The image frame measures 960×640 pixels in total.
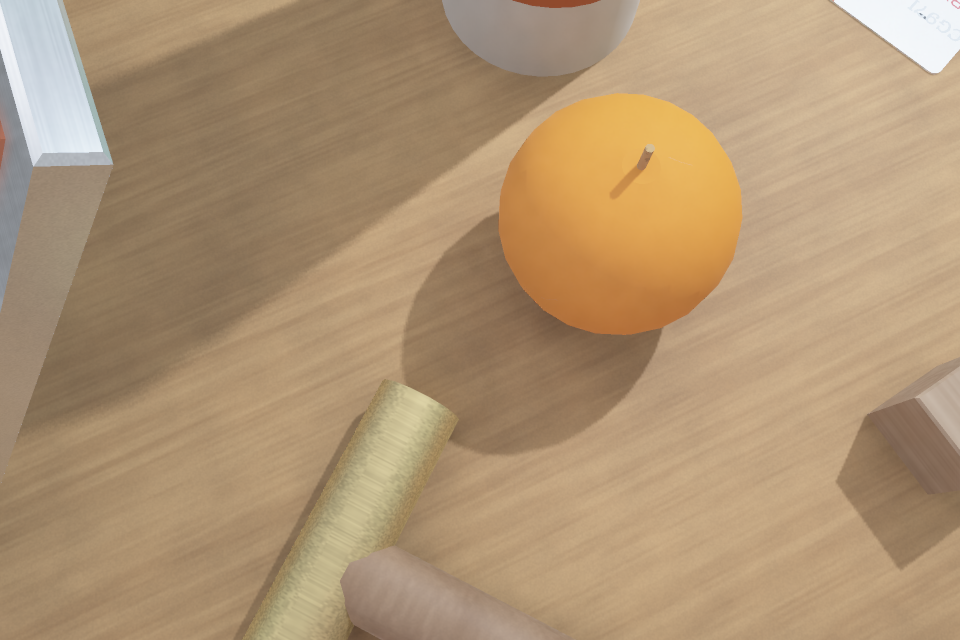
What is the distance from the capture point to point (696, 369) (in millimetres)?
278

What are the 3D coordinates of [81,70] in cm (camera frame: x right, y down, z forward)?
(-4.5, -2.8, 9.3)

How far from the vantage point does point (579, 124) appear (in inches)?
9.15

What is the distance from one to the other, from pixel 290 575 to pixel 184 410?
0.070 meters

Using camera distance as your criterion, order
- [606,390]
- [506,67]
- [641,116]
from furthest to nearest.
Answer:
[506,67] > [606,390] > [641,116]

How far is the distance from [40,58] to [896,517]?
27.0 centimetres

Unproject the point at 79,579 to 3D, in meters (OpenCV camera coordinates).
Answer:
(-0.123, 0.080, 0.254)

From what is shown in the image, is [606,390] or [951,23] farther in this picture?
[951,23]

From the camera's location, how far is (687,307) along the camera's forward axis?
242 millimetres

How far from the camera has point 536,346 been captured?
27.9cm

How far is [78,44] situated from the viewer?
1.002 feet

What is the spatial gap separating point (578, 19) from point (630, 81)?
0.041 metres

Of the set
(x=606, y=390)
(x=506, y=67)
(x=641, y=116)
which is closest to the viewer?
(x=641, y=116)

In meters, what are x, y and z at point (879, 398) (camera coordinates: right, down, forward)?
(0.134, 0.026, 0.278)

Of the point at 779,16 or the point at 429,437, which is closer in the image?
the point at 429,437

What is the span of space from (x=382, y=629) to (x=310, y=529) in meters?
0.035

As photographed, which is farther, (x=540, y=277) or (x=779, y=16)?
(x=779, y=16)

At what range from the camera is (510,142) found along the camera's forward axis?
0.300 m

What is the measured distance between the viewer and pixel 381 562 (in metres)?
0.235

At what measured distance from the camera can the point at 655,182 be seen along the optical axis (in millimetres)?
222

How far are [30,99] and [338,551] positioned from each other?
0.170 meters

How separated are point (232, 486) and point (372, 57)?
16.2cm

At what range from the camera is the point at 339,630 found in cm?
23.3
